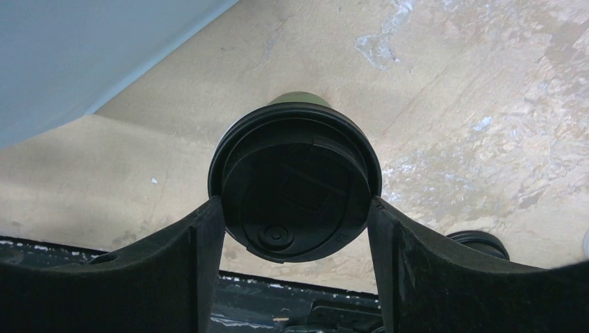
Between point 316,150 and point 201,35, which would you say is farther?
point 201,35

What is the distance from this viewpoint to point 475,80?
23.9cm

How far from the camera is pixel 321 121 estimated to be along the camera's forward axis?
13.5 centimetres

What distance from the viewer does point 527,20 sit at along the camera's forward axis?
220 mm

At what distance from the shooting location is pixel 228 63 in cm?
23.8

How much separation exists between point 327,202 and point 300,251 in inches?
1.24

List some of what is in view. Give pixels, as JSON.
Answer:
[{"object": "green cup", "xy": [299, 99]}]

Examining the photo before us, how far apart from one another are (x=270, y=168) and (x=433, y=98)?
0.176m

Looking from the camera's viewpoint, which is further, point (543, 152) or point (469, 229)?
point (469, 229)

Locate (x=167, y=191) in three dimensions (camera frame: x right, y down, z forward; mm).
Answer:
(-127, 19, 288)

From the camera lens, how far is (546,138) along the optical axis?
25.7cm

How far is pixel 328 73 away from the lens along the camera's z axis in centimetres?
23.9

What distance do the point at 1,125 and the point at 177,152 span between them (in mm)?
148

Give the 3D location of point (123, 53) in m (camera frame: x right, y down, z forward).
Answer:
(-0.139, -0.093, 0.236)

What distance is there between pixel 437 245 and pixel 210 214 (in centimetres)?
8.2

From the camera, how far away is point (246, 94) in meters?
0.248

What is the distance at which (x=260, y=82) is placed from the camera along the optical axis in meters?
0.243

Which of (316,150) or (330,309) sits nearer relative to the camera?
(316,150)
